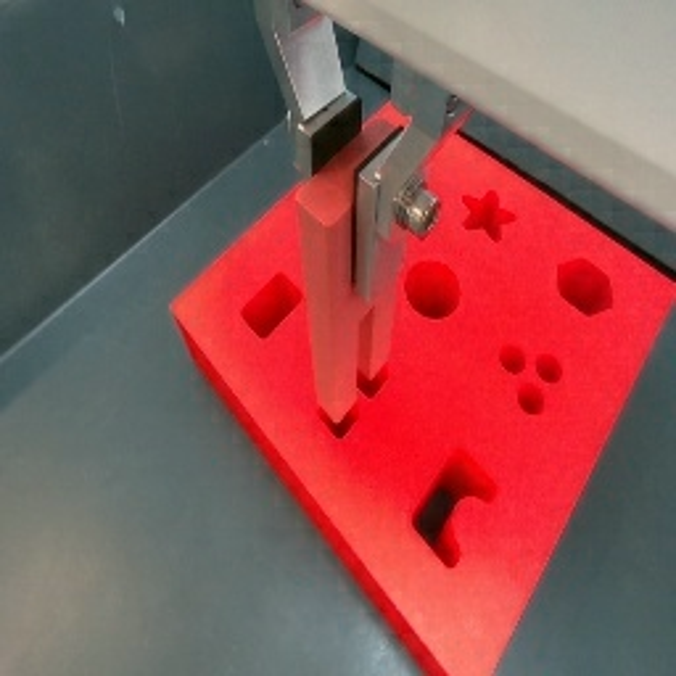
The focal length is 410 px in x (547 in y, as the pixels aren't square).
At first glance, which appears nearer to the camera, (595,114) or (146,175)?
(595,114)

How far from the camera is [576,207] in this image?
1.128 feet

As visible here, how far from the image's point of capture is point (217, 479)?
0.263m

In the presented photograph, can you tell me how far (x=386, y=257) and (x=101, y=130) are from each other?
270mm

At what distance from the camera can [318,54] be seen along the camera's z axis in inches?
4.63

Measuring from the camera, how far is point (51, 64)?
275 millimetres

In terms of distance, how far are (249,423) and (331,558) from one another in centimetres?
7.6

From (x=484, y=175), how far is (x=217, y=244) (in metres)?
0.216

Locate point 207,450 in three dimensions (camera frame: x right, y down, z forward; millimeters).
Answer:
(-81, 56, 271)

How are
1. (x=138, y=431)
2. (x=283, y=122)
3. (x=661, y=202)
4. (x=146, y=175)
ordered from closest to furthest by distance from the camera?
(x=661, y=202) < (x=138, y=431) < (x=146, y=175) < (x=283, y=122)

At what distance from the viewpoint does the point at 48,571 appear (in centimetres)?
24.3

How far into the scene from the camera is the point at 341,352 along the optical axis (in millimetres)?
165

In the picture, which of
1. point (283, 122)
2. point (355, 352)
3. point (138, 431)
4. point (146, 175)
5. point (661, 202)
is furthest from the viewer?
point (283, 122)

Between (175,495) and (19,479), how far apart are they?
10.6 cm

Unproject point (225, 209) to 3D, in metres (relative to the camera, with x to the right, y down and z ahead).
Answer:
(-0.093, -0.085, 0.366)

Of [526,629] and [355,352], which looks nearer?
[355,352]

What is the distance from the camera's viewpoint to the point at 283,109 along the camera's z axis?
412 millimetres

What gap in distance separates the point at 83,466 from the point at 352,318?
216mm

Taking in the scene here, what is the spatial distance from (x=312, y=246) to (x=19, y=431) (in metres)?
0.268

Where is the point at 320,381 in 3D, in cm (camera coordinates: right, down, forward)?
(-0.4, 1.4, 18.2)

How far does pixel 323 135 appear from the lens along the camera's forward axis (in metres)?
0.124

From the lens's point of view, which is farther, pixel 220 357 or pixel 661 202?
pixel 220 357

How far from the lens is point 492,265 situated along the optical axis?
0.870ft
